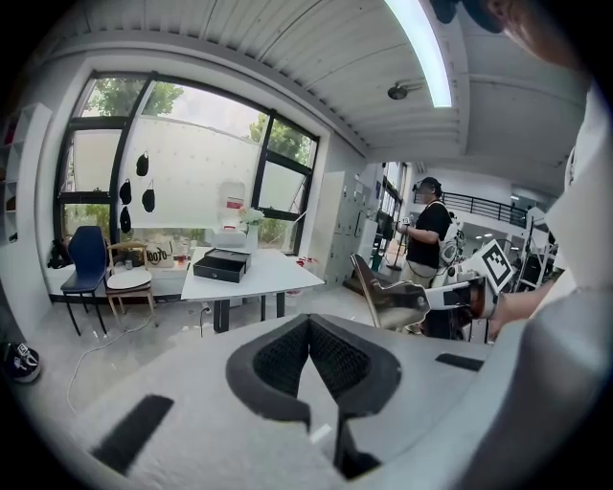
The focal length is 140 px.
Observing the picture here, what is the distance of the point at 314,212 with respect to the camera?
7.792ft

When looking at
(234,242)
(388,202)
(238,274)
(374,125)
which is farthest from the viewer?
(388,202)

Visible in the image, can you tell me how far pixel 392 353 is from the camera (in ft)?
0.175

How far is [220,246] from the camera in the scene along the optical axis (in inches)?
48.61

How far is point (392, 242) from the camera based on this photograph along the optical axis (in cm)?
469.1

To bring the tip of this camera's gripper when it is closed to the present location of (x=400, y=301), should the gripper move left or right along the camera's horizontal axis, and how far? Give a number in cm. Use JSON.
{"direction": "right", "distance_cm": 12.3}

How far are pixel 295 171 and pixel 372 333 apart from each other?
8.394 ft

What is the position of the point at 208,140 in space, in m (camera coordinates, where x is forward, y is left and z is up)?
(1.352, 1.196, 1.265)

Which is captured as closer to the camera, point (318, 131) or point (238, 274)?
point (238, 274)

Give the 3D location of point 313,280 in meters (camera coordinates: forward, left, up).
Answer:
(0.840, -0.046, -0.226)

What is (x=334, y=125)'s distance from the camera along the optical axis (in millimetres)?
2027

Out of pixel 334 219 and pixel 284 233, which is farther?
pixel 284 233

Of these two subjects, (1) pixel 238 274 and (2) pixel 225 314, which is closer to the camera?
(1) pixel 238 274

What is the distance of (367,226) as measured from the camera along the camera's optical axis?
2.676 m

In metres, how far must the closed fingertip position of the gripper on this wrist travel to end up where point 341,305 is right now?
2.125

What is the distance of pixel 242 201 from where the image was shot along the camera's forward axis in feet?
4.412

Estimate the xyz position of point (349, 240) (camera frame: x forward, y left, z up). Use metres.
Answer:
(2.396, -0.733, 0.039)

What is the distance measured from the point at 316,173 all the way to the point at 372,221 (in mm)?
1441

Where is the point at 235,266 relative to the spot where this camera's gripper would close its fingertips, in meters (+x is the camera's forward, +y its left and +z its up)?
(0.640, 0.399, -0.078)

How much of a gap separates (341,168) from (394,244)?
3541 mm

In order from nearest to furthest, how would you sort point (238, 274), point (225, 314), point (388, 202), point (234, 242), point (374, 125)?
point (238, 274) < point (225, 314) < point (234, 242) < point (374, 125) < point (388, 202)

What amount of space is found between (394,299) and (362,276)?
5.5 cm

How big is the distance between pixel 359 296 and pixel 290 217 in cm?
182.2

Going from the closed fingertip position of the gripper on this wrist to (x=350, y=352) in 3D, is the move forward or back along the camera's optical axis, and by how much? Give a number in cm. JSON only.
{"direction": "back", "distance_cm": 4.6}

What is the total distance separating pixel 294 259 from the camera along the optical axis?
248.9 centimetres

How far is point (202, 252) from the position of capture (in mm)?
907

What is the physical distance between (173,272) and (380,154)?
4.076m
